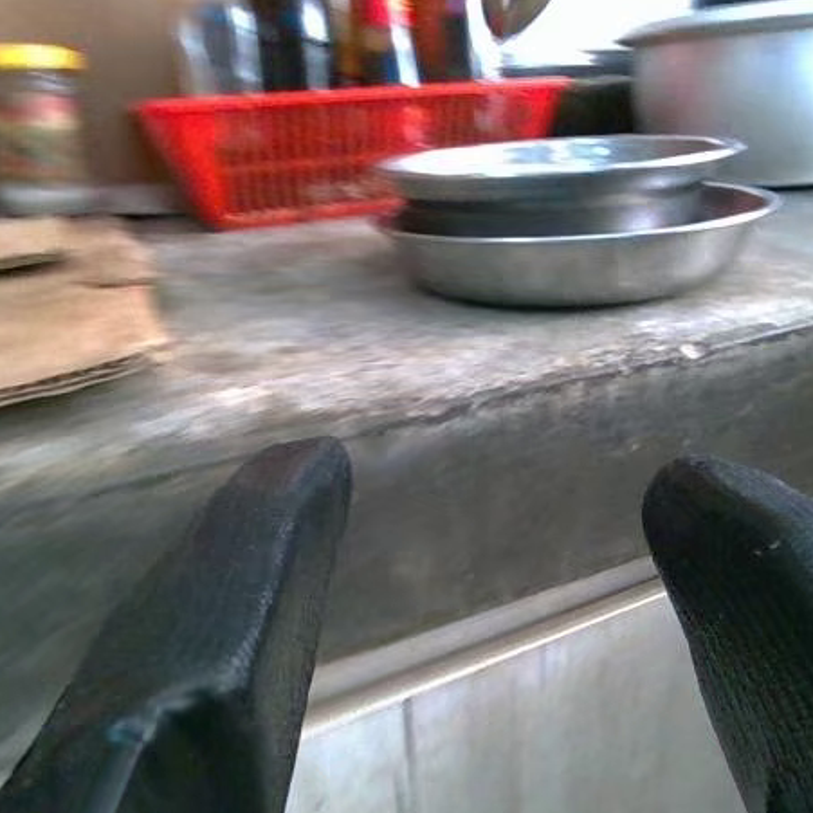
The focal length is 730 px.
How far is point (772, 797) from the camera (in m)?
0.069
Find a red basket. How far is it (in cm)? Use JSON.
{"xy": [287, 155], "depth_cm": 48.2}
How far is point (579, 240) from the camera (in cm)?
24.1
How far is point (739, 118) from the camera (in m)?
0.517
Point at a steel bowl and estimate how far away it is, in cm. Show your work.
Location: (644, 264)
Edges: (412, 275), (747, 233)
Apparent size = sqrt((747 - 412)**2 + (275 - 233)**2) = 338 px
Physical size ~ 12.7 cm
Depth = focal length * physical size / apparent size = 730 * 12.7 / 338 = 27.4 cm
